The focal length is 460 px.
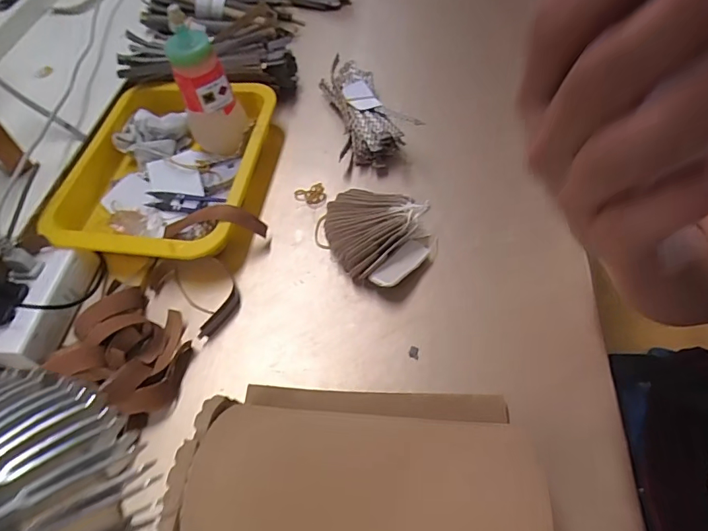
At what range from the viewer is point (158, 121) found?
0.54 m

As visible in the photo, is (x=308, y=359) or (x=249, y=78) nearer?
(x=308, y=359)

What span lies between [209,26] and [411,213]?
44.7 centimetres

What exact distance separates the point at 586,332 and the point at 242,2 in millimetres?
642

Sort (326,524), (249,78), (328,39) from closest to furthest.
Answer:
(326,524) < (249,78) < (328,39)

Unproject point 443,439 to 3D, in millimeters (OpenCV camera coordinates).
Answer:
(60, 116, 307)

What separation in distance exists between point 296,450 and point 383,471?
5.7 centimetres

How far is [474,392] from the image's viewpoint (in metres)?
0.37

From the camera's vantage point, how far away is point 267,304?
1.431ft

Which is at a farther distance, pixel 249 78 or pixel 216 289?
pixel 249 78

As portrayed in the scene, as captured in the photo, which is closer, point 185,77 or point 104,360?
point 104,360

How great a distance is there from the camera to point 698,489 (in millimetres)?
332

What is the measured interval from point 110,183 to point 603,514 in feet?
1.86

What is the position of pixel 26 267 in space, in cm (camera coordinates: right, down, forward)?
(-29.9, 0.2, 42.0)

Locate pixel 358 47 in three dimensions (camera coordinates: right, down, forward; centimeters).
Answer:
(0.7, -31.0, 65.4)

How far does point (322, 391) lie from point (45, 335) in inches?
10.11

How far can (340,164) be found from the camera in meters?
0.52

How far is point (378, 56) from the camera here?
0.62m

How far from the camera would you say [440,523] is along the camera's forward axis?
0.882 feet

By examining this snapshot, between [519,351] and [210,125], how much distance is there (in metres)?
0.40

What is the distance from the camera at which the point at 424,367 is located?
389 millimetres

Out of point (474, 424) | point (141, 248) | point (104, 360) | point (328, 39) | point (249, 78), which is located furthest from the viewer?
point (328, 39)

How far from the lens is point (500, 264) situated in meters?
0.44
